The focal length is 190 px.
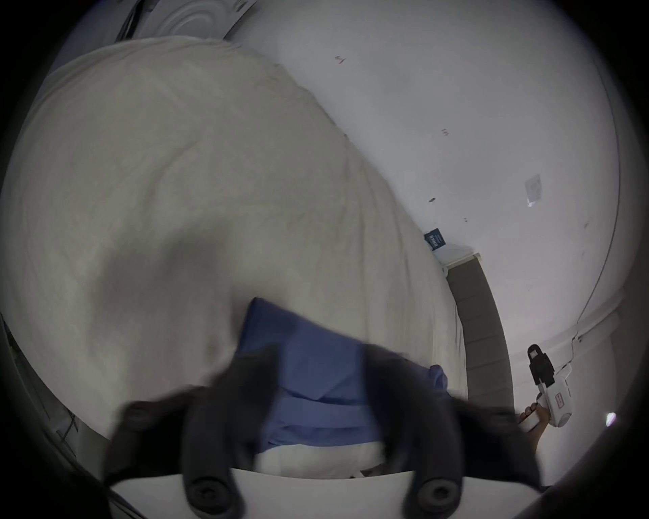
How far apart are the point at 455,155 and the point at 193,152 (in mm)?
1224

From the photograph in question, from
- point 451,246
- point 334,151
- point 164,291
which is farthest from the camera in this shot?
point 451,246

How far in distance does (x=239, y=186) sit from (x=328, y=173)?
0.848 feet

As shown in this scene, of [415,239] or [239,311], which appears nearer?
[239,311]

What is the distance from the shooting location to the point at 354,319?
0.943 ft

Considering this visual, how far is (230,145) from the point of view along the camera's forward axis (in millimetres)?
229

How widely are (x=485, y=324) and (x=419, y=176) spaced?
3.215 feet

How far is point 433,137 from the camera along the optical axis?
2.648ft

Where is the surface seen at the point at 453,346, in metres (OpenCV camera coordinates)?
(0.644, 0.430, 0.764)

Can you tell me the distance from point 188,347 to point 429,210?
4.441ft

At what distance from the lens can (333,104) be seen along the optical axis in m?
0.801

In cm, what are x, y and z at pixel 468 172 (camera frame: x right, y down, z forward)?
(87.5, -53.4, 87.9)

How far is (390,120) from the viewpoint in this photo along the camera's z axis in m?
0.805

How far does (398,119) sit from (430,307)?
93.5cm

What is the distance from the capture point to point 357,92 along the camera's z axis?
28.84 inches

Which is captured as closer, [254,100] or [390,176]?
[254,100]

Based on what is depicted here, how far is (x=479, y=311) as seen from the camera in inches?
36.43

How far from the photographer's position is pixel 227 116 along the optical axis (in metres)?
0.240

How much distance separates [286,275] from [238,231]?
0.076 metres

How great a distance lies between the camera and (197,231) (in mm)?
160

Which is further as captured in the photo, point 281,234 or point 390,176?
point 390,176

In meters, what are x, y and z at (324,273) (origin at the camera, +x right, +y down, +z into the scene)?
(-0.001, 0.018, 0.278)

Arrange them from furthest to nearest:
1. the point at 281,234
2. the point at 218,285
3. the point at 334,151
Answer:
the point at 334,151 > the point at 281,234 > the point at 218,285
